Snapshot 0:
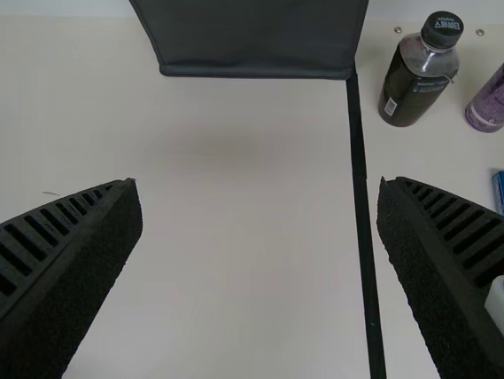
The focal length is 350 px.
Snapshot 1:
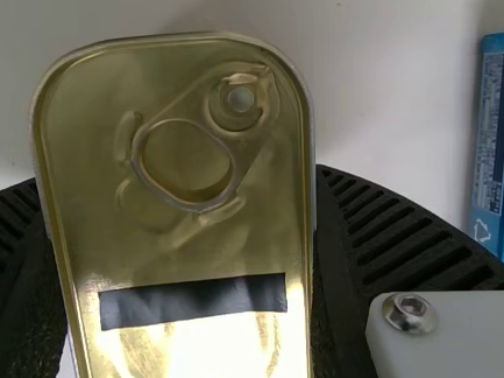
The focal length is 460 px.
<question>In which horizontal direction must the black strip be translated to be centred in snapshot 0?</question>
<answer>left</answer>
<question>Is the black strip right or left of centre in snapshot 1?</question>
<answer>left</answer>
